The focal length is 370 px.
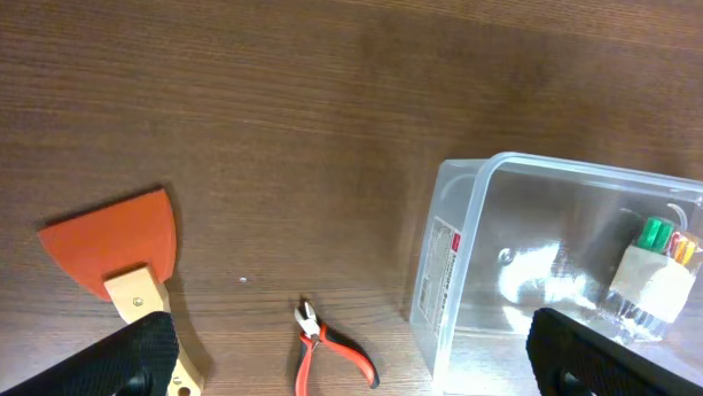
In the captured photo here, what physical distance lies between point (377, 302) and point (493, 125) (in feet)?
0.63

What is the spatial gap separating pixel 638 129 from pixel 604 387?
1.252 feet

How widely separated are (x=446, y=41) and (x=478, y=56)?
3.2 centimetres

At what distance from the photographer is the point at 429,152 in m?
0.33

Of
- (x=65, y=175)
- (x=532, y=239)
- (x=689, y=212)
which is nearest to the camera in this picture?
(x=65, y=175)

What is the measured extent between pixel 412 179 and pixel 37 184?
11.70 inches

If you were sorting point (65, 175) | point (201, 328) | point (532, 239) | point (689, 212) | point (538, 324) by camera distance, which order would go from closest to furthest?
point (538, 324)
point (65, 175)
point (201, 328)
point (532, 239)
point (689, 212)

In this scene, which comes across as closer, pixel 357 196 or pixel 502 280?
pixel 357 196

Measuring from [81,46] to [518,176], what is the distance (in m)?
0.37

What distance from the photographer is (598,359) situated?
0.07 m

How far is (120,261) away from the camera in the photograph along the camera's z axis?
0.965ft

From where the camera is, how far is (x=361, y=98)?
0.31 m

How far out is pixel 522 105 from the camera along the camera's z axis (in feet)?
1.09

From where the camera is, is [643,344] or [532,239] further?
[643,344]

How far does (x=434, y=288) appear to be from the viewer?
293 mm

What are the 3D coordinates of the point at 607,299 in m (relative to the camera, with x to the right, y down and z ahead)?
(0.267, 0.105, 0.382)

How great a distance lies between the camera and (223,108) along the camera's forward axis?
0.29 m

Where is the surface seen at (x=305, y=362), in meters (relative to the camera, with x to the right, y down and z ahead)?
(-0.041, 0.145, 0.330)

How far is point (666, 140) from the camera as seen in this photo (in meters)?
0.36

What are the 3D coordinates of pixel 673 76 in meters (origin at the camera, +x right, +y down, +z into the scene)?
(0.309, -0.117, 0.351)

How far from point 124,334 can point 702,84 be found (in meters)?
0.50

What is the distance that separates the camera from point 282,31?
0.957ft

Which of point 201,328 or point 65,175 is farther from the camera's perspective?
point 201,328
